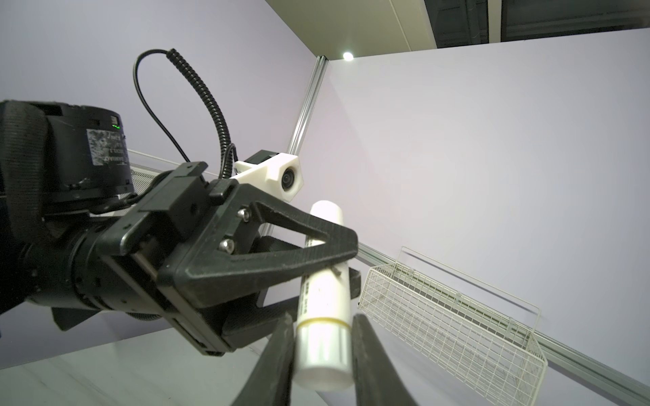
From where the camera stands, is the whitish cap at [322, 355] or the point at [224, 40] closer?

the whitish cap at [322, 355]

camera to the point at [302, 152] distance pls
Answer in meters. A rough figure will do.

0.88 meters

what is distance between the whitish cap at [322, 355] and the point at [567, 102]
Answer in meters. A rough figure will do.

0.64 meters

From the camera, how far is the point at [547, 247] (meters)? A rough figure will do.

0.42 meters

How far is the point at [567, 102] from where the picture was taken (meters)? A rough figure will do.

0.44 meters

